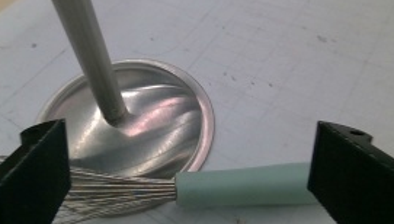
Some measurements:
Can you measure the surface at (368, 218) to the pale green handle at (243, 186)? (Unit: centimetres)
11.5

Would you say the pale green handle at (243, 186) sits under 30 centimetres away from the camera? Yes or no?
Yes

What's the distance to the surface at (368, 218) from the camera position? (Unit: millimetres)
80

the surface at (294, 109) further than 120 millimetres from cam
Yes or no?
Yes

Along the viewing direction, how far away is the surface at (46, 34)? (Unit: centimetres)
32.6

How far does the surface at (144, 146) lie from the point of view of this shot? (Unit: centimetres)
23.0

